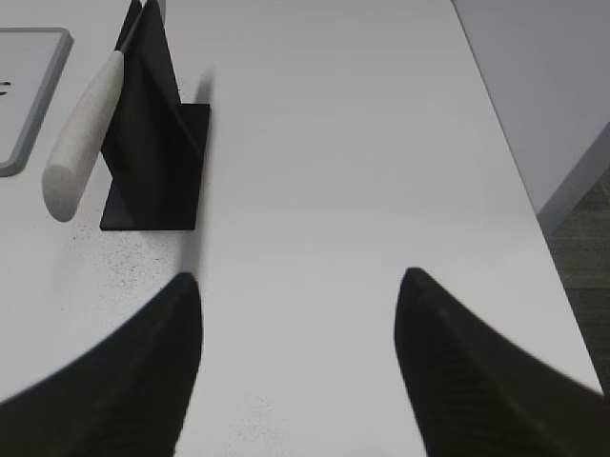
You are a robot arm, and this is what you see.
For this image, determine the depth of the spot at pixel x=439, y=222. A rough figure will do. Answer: 16 inches
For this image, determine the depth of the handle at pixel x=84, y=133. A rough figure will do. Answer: 10 inches
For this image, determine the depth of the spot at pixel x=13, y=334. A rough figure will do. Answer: 13 inches
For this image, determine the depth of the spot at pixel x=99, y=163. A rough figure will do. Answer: 17 inches
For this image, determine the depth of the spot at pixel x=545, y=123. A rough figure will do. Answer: 16 inches
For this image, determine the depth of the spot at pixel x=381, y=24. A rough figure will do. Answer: 23 inches
